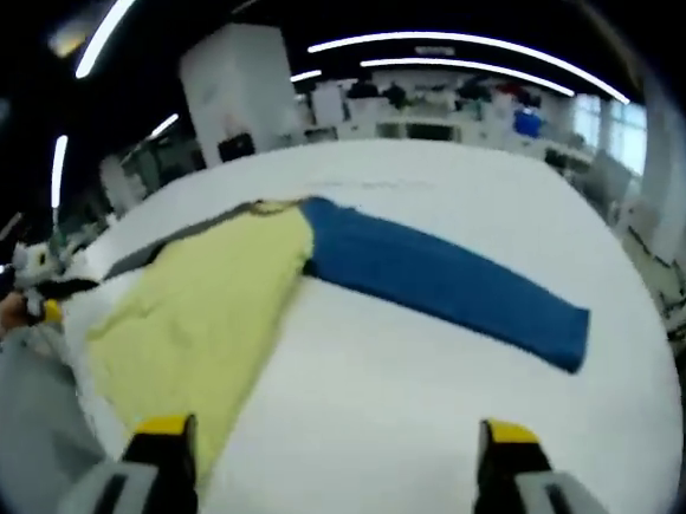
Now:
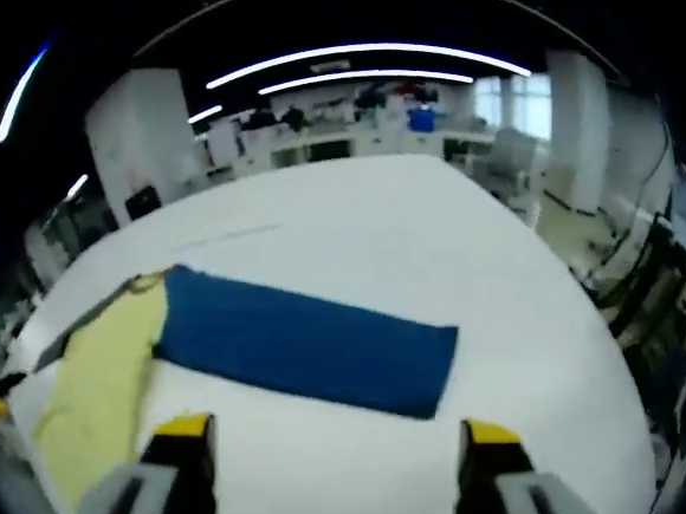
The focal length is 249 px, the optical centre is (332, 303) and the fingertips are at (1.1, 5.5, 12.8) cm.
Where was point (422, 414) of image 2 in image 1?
[569, 368]
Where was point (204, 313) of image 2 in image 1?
[358, 242]
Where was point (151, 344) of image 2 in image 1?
[304, 257]
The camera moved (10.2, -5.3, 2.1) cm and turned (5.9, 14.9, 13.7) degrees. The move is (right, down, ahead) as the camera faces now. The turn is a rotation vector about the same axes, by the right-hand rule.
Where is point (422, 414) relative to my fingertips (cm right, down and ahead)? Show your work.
In image 1: (569, 368)
Lens distortion: too large to triangulate
Depth ~ 15.7 cm
Right of the camera ~ 6.4 cm
Down from the camera ~ 7.9 cm
From the fingertips = (right, down, depth) - fingertips = (6.4, 7.9, 15.7) - (1.1, 5.5, 12.8) = (5.3, 2.4, 2.9) cm
Between the fingers? no
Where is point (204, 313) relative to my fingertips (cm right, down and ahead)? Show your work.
In image 1: (358, 242)
Lens distortion: too large to triangulate
Depth ~ 27.9 cm
Right of the camera ~ -15.9 cm
Down from the camera ~ 1.2 cm
From the fingertips = (right, down, depth) - fingertips = (-15.9, 1.2, 27.9) - (1.1, 5.5, 12.8) = (-17.0, -4.3, 15.1) cm
Between the fingers? no
